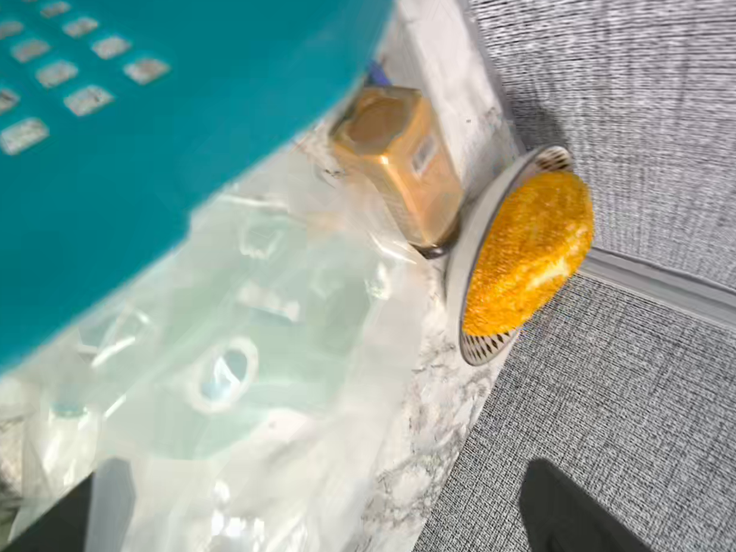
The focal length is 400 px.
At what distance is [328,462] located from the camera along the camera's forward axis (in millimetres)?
342

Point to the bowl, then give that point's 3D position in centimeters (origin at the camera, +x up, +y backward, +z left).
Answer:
(487,349), at (-6.8, -43.4, -11.8)

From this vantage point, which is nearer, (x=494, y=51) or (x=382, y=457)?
(x=494, y=51)

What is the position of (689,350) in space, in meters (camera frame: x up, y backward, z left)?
(-0.091, -0.616, -0.432)

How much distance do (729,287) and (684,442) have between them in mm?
200

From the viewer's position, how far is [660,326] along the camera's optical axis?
0.637m

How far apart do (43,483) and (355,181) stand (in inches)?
7.83

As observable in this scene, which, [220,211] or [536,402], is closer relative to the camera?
[220,211]

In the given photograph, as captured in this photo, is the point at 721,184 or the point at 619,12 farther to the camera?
the point at 721,184

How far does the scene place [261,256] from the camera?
201 mm

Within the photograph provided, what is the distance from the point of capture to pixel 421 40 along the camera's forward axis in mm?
235

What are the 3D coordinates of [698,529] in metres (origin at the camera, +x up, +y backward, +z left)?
(-0.292, -0.575, -0.403)

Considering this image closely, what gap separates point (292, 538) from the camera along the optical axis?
1.134 feet

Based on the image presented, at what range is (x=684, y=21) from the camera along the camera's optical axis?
0.262 meters

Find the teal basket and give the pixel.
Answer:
(45,167)

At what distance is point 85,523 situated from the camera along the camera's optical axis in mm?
73

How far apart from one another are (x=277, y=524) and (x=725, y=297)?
2.054ft

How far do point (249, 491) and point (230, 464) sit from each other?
0.038 metres

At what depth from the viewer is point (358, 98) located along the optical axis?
211 millimetres
